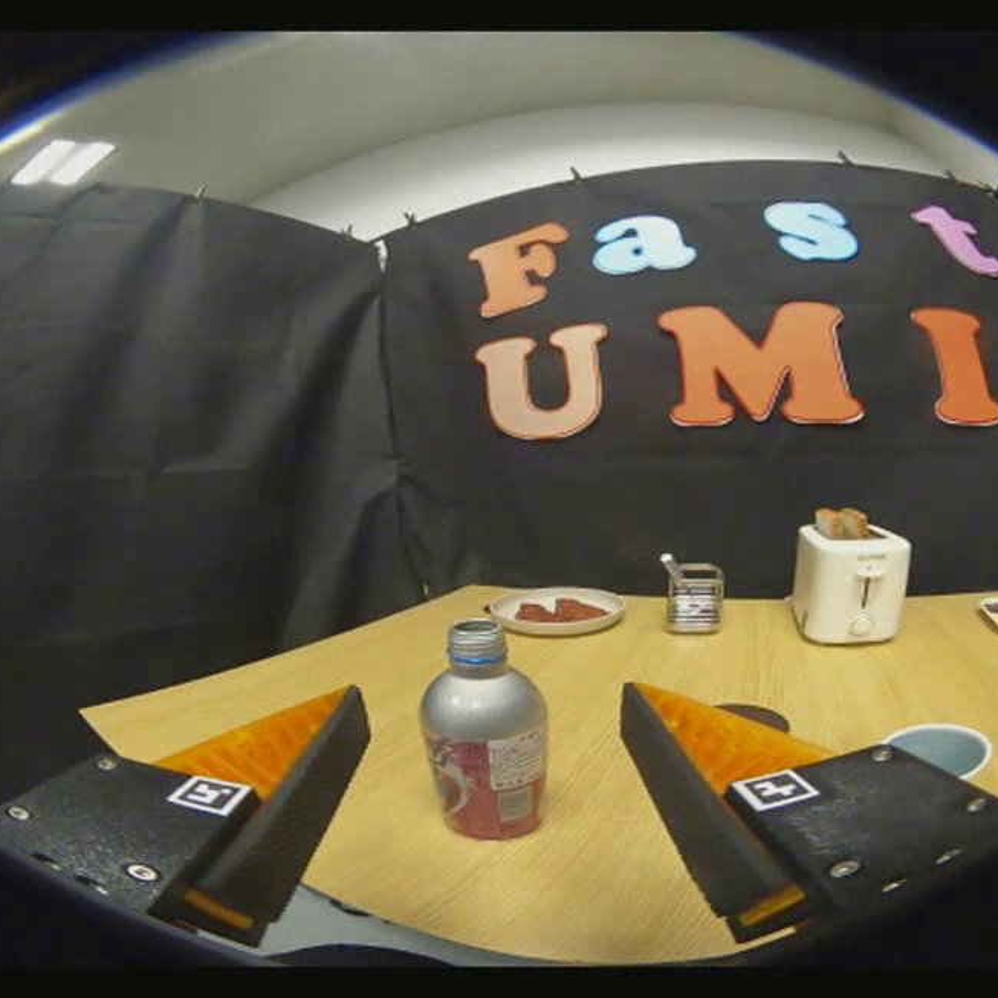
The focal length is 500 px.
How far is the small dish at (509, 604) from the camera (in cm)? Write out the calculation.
Real span ≈ 23.0 cm
Opposite edges: (488, 611), (622, 611)
Span in the image = 622 - 488 = 134 px
Depth = focal length * real span / span in the image = 500 * 23.0 / 134 = 85.8 cm
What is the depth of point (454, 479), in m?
1.506
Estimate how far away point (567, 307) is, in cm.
118.2
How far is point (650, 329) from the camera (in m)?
1.041
